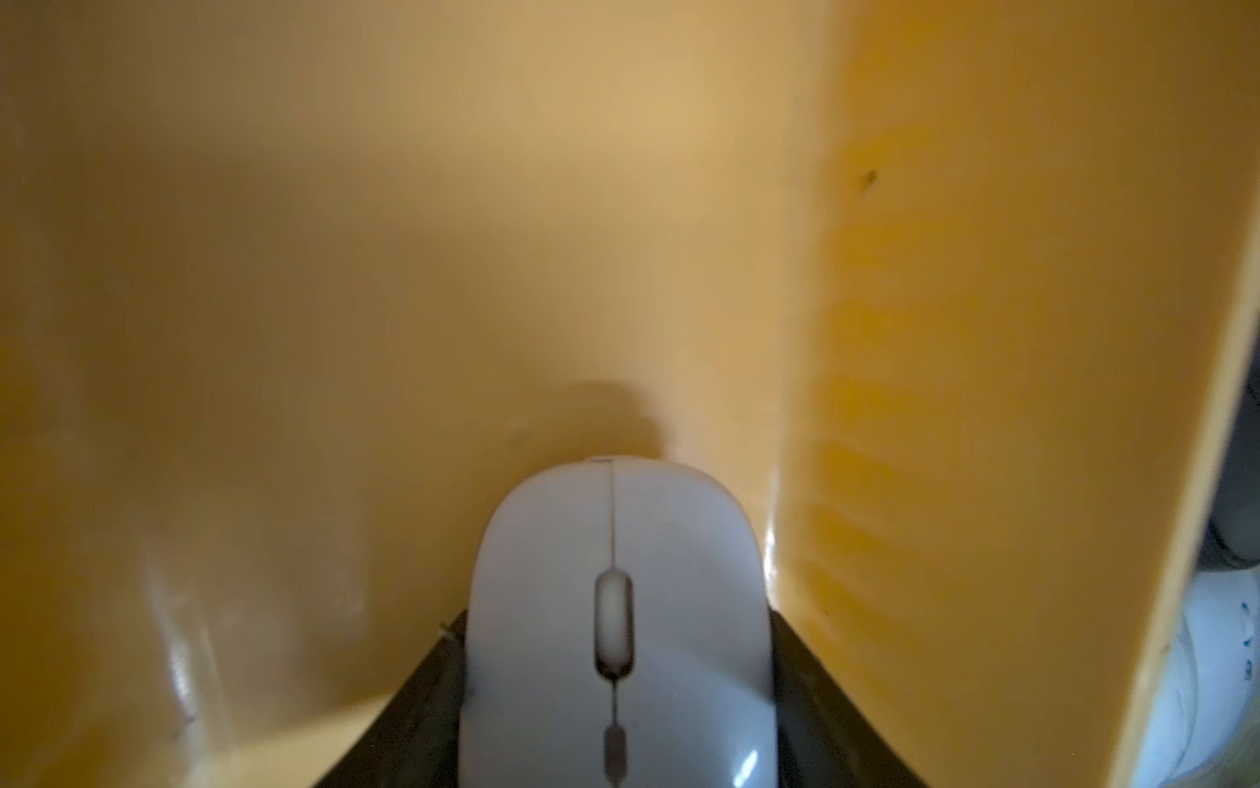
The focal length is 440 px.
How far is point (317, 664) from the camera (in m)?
0.09
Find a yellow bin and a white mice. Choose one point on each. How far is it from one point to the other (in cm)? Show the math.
Yellow bin: at (553, 157), depth ≈ 8.5 cm
White mice: at (619, 687), depth ≈ 7.1 cm
Offset across the image ≈ 8.8 cm
Depth offset = 8.5 − 7.1 = 1.4 cm
Total distance = √(offset across the image² + depth offset²) = √(8.8² + 1.4²) = 8.9 cm
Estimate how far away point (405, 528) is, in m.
0.09
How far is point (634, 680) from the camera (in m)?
0.07
